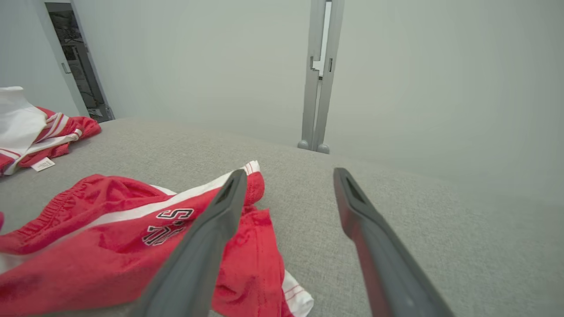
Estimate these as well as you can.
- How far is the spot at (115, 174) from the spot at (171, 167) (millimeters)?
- roughly 80 millimeters
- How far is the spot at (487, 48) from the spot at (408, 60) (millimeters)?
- roughly 157 millimeters
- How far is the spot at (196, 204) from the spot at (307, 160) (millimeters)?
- roughly 231 millimeters
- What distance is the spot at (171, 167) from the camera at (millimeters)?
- The camera is 339 millimeters from the spot at (171, 167).
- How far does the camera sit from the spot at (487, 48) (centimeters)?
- About 45.2 centimeters from the camera.
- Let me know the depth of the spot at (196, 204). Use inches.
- The camera is 7.6 inches from the spot at (196, 204).
